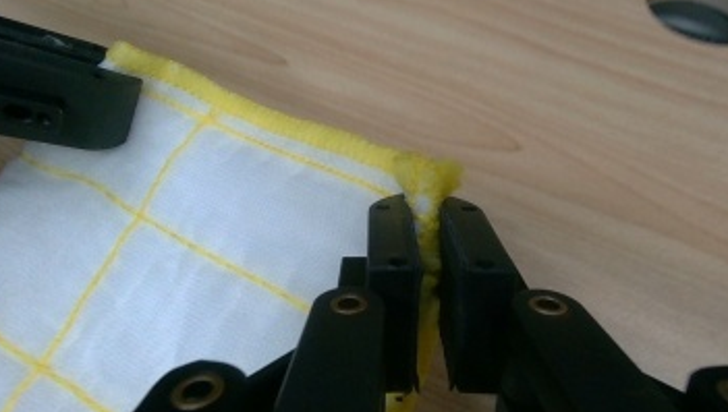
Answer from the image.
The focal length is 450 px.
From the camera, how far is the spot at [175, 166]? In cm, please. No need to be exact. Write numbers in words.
fourteen centimetres
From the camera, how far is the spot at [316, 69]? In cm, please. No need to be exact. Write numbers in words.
eighteen centimetres
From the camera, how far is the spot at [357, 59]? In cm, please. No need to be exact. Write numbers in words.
eighteen centimetres
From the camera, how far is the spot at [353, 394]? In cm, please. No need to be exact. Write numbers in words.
five centimetres
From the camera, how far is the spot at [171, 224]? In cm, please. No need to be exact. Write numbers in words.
thirteen centimetres
